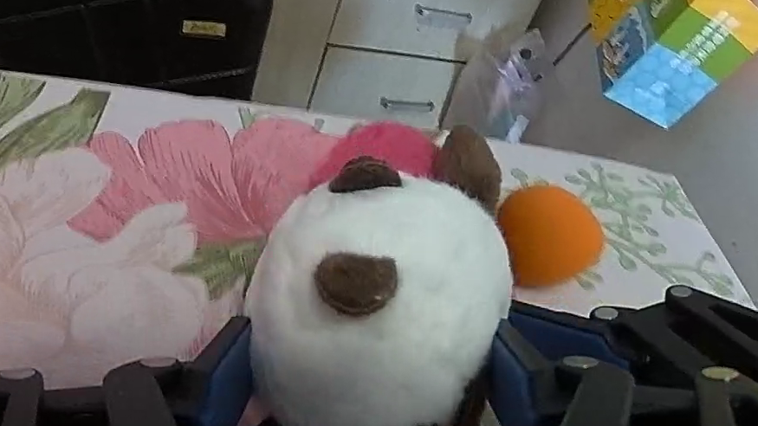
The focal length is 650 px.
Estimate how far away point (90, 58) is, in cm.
66.3
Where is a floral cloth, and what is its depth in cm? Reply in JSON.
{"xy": [53, 237], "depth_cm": 19.7}
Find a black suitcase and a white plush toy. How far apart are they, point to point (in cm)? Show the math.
Black suitcase: pixel (121, 3), depth ≈ 63.4 cm
White plush toy: pixel (382, 315), depth ≈ 12.8 cm
Gap in the image plane ≈ 33.8 cm
Depth gap = 63.4 - 12.8 = 50.6 cm
Straight-line distance = sqrt(gap in the image plane^2 + depth gap^2) = sqrt(33.8^2 + 50.6^2) = 60.9 cm
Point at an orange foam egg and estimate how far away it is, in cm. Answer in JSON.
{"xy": [550, 237], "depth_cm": 23.6}
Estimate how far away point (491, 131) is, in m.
1.045
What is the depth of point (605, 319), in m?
0.170
